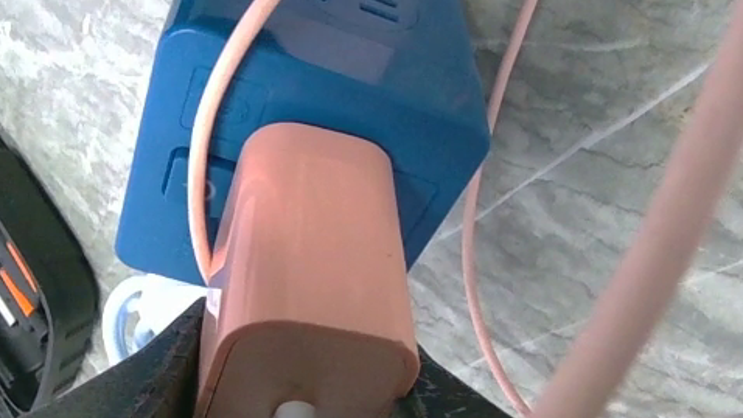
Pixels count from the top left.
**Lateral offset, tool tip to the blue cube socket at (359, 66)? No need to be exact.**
1 centimeter right

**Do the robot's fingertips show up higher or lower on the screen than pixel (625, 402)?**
higher

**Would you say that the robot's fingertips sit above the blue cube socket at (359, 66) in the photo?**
no

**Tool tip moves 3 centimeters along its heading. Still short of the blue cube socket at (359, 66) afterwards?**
no

